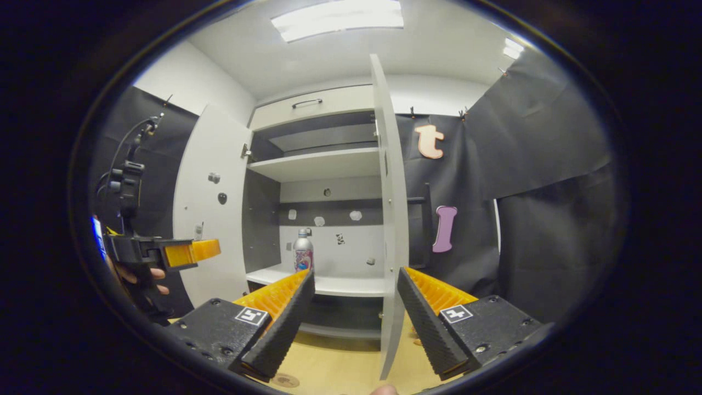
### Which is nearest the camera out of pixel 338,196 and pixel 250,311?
Pixel 250,311

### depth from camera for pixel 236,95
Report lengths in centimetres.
About 122 cm

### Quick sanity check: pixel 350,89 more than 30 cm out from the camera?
Yep

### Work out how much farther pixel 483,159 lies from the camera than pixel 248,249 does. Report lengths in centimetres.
About 28 cm

